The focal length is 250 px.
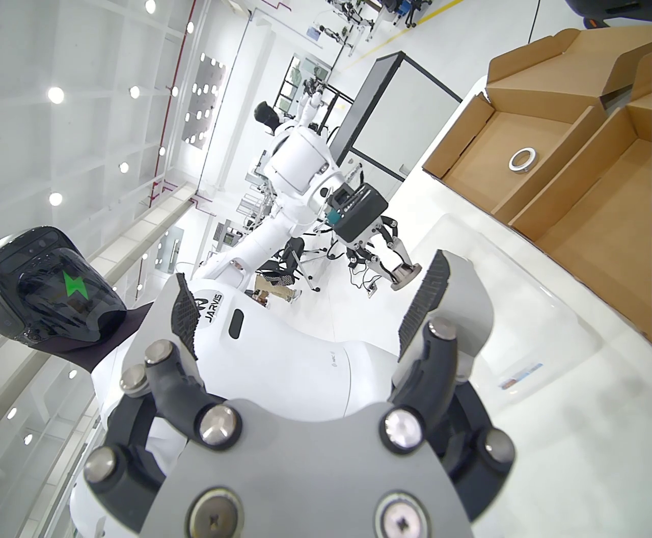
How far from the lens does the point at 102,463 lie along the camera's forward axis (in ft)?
0.18

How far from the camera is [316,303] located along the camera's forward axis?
3356 millimetres

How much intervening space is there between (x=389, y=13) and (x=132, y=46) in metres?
3.75

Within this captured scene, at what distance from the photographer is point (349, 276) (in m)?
2.77

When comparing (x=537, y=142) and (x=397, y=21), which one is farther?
(x=397, y=21)

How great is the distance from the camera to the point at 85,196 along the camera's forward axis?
3.53 metres

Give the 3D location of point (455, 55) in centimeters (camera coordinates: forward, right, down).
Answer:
(218.2, 138.6, -197.6)

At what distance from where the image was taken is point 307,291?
12.619ft

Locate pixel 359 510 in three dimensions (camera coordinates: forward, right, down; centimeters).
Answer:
(4.5, 0.9, 4.8)

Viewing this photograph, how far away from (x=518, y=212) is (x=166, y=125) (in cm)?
579.1

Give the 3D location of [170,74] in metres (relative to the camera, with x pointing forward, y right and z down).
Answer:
(4.133, -2.462, -3.272)

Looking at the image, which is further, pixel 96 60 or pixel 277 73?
pixel 277 73

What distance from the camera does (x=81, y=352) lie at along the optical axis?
409 mm

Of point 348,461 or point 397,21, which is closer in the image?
point 348,461

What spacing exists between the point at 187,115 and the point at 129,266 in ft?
10.25

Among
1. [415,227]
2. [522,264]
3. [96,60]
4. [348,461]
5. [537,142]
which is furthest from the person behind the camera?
[96,60]

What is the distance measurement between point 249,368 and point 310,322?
2911 mm

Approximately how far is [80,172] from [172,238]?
90.78 inches

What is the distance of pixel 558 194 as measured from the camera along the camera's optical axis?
340 millimetres

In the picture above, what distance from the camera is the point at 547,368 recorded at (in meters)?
0.31

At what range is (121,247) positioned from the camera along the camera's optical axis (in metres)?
4.17

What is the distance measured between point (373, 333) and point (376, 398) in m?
1.48

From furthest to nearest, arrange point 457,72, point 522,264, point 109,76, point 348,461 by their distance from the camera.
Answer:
point 109,76 → point 457,72 → point 522,264 → point 348,461
